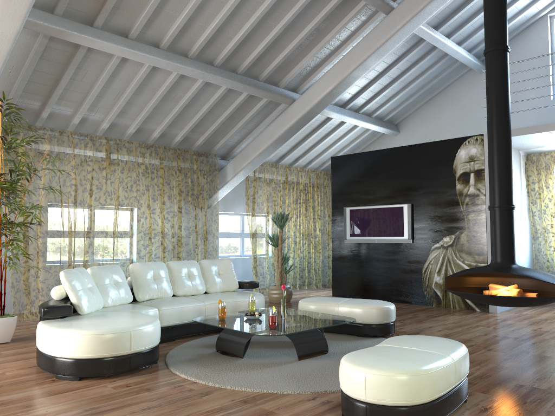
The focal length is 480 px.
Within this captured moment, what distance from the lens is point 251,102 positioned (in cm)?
773

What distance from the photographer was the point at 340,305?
5.25 meters

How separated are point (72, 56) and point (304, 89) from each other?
3.54m

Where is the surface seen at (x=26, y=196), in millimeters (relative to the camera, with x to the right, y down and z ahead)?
(-5865, -259, 11221)

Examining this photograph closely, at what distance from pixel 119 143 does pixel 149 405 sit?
9.80 metres

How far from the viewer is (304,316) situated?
185 inches

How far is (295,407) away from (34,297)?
9.76 metres

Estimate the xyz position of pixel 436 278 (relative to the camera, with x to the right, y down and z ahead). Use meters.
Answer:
(2.47, 1.10, 7.50)

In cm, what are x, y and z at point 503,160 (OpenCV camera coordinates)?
(227, -48, 482)

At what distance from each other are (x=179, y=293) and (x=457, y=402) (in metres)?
3.44

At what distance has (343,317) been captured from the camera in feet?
15.1

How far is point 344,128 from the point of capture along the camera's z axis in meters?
9.52

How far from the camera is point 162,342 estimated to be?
4.88 m

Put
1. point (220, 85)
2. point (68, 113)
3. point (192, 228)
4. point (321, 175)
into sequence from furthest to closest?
point (321, 175) → point (192, 228) → point (220, 85) → point (68, 113)

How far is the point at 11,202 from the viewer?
4867 millimetres

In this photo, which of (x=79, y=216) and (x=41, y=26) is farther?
(x=79, y=216)

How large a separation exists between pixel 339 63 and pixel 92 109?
3550 millimetres

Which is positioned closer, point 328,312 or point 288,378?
point 288,378

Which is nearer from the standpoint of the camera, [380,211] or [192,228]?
[380,211]

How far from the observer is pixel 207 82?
6939 mm

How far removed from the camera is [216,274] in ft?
19.8

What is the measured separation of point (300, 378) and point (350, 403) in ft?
3.03

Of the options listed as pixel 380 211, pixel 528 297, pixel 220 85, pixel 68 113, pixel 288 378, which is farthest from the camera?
pixel 380 211
